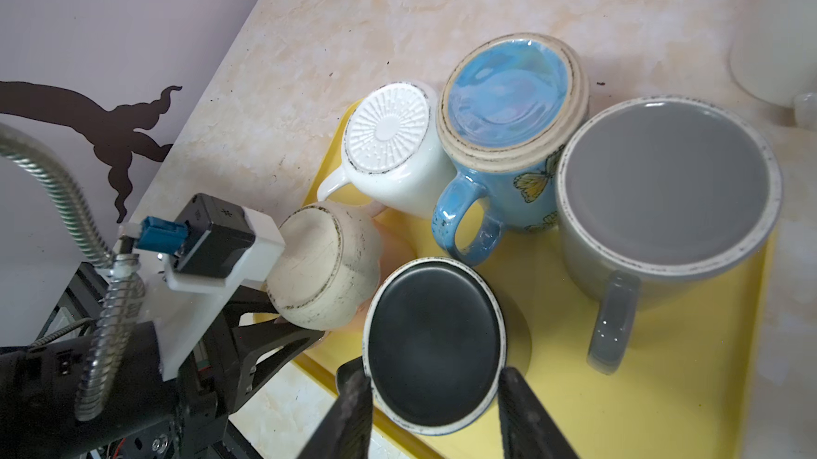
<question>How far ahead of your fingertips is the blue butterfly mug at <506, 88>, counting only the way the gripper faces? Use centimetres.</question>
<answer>11.8 centimetres</answer>
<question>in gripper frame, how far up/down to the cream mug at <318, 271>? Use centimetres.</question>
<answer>4.1 centimetres down</answer>
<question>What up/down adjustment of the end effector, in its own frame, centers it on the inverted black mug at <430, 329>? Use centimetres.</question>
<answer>4.0 centimetres down</answer>
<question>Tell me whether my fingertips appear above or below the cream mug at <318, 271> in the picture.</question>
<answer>Below</answer>
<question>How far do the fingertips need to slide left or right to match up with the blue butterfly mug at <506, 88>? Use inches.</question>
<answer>1.7 inches to the right</answer>
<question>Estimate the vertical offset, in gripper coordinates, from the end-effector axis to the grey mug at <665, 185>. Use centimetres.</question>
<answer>3.8 centimetres up</answer>
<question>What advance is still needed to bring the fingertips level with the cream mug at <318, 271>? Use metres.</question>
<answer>0.106 metres</answer>
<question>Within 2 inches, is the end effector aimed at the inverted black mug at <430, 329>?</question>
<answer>Yes</answer>
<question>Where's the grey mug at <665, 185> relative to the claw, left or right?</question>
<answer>Right</answer>
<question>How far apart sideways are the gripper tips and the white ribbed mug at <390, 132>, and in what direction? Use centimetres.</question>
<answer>2.8 centimetres to the left</answer>
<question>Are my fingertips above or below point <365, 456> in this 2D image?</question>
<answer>Above</answer>
